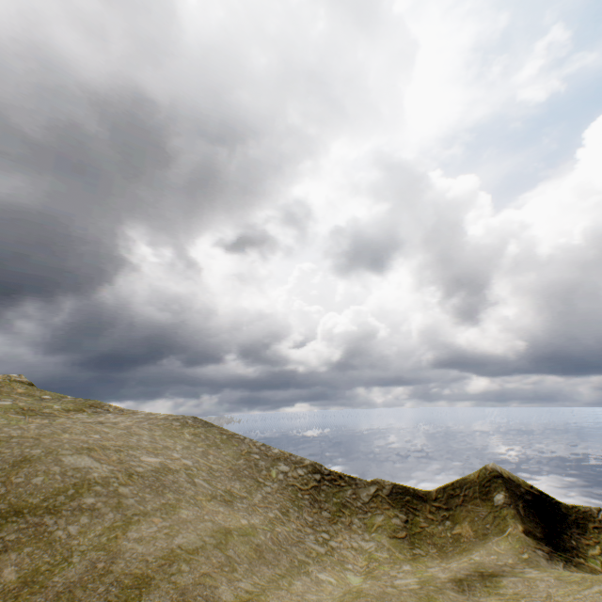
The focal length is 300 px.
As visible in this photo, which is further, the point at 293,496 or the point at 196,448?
the point at 196,448

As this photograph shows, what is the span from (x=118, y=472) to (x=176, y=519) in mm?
4784

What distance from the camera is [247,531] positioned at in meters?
16.2

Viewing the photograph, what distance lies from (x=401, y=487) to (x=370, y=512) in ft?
13.6

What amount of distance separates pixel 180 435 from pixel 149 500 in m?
14.9

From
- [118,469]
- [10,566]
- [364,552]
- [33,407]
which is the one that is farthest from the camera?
[33,407]

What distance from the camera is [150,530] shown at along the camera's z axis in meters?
12.7

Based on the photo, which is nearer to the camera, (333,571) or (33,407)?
(333,571)

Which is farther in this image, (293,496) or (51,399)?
(51,399)

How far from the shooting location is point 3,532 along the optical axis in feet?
35.2

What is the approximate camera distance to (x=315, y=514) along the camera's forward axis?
952 inches

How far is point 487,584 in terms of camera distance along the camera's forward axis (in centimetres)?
1377

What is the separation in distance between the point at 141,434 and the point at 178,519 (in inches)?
525

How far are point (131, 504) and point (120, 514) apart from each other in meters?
0.95

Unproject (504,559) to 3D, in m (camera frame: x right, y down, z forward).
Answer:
(12.17, 15.43, 17.98)

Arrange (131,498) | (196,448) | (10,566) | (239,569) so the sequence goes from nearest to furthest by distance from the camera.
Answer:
(10,566), (239,569), (131,498), (196,448)

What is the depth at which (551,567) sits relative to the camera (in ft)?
56.4

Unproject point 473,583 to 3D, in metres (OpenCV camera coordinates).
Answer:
(8.02, 13.13, 13.98)

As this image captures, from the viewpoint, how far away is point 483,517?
75.1ft

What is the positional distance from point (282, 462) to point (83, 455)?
17875 millimetres

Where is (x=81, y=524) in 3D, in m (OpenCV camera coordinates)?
(-8.86, 9.02, 12.15)

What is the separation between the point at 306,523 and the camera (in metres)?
22.3

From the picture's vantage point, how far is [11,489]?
42.0ft
